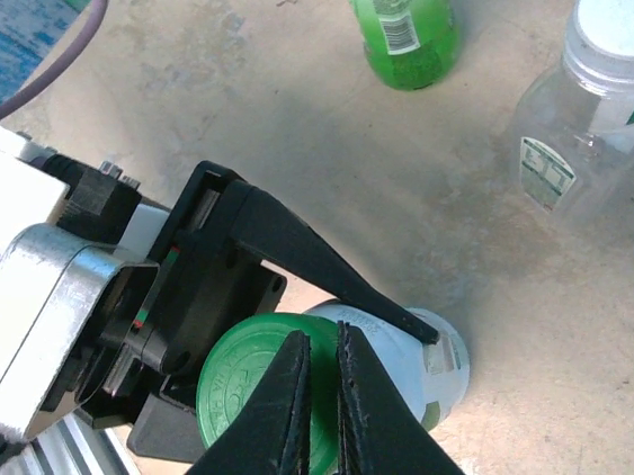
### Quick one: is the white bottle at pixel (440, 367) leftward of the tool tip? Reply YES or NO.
NO.

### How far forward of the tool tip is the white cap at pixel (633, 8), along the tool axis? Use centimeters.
8.2cm.

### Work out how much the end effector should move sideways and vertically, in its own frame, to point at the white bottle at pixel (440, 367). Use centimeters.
Right by 4.3cm; down by 5.5cm.

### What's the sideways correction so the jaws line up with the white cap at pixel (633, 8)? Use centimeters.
Right by 9.7cm.

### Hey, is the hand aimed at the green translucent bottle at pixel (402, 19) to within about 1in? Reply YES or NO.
NO.

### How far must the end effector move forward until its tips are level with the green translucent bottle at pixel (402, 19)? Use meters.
0.217m.

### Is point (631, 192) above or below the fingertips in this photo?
Above.

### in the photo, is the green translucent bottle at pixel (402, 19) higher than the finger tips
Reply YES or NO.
YES.

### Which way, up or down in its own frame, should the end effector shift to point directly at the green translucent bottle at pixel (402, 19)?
Up.

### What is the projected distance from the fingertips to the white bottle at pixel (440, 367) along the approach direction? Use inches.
1.8in.

